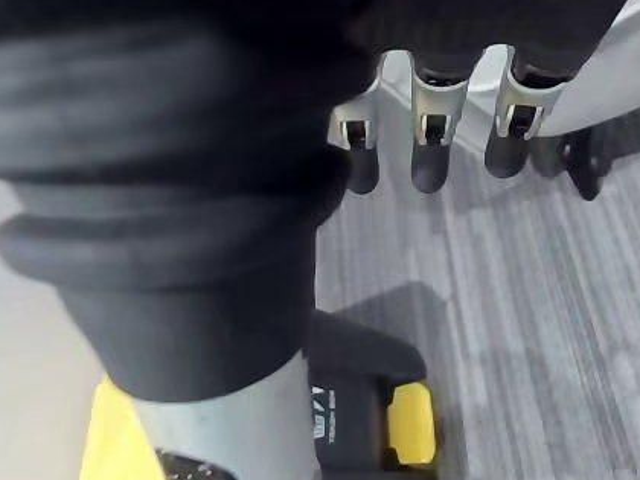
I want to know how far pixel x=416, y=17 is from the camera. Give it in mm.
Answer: Looks like 71 millimetres.
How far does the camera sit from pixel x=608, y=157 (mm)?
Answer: Its depth is about 642 millimetres.
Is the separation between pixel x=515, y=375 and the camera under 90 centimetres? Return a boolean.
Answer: true
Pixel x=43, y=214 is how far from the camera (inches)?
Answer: 1.9 inches from the camera.
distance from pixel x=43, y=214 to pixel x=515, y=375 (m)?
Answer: I'd say 0.709 metres.
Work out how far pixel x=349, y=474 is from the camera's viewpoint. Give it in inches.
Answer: The camera is 22.8 inches from pixel x=349, y=474.
